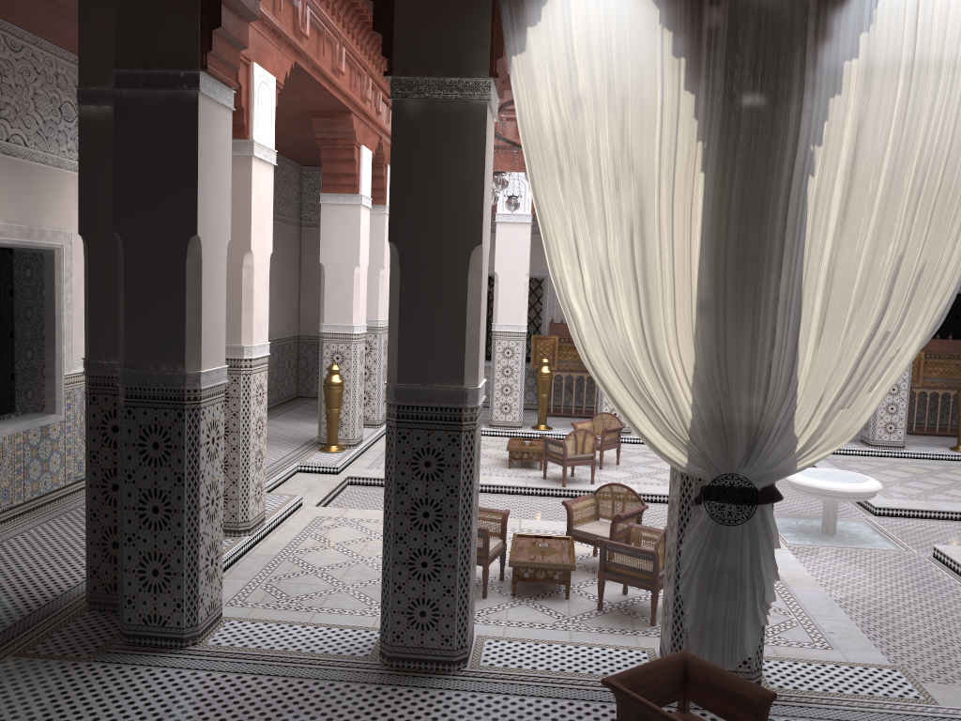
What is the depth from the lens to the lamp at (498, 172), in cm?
345.4
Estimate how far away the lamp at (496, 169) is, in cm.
406.4
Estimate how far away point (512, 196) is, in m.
4.313
